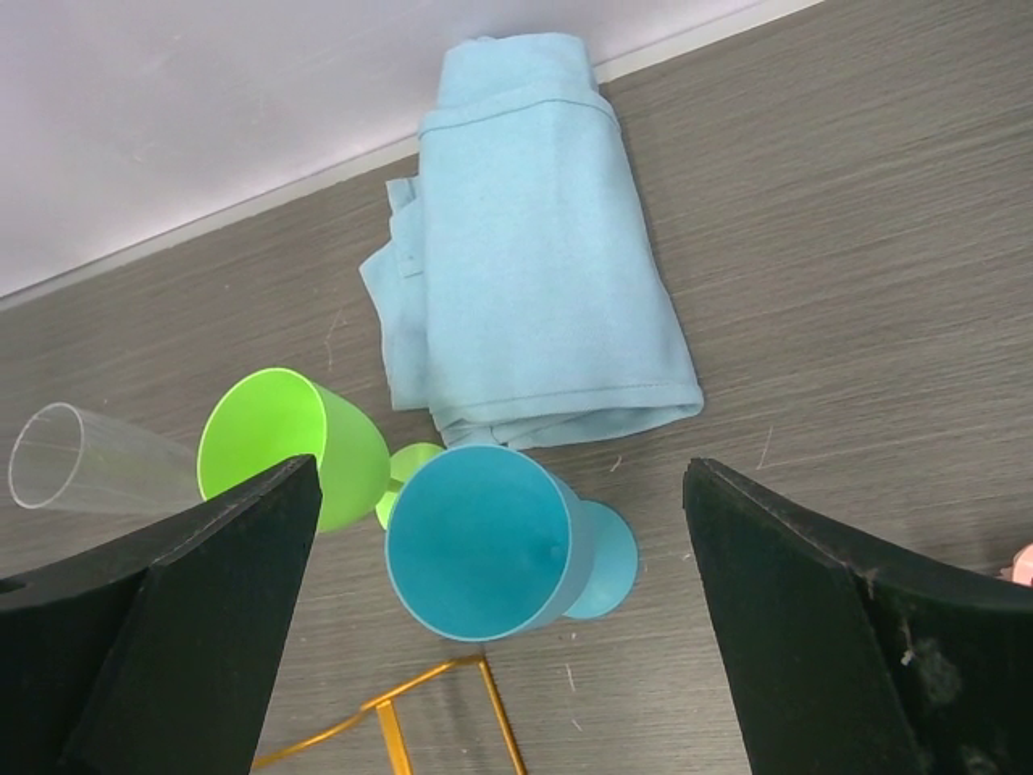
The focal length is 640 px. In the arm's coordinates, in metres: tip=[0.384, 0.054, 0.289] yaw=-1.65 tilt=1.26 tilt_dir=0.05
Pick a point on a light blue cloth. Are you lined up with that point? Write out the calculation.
Light blue cloth: at (528, 322)
Where the gripper would land if lowered straight down: (671, 569)
Gap right in the picture ≈ -0.068 m
Gap up in the picture ≈ 0.154 m
Picture right, in the arm's axes = (cos(yaw), sin(yaw)) = (cos(-1.65), sin(-1.65)) = (-0.079, -0.997)
Picture up, in the arm's axes = (-sin(yaw), cos(yaw)) = (0.997, -0.079)
Move = gap right * picture right + gap up * picture up = -0.068 * (-0.079, -0.997) + 0.154 * (0.997, -0.079) = (0.159, 0.056) m
Target = tip + move = (0.384, 0.054) + (0.159, 0.056) = (0.543, 0.110) m
Distance to move = sqrt(0.159^2 + 0.056^2) = 0.169 m
Lined up (within 0.02 m)? 0.169 >= 0.02, so no
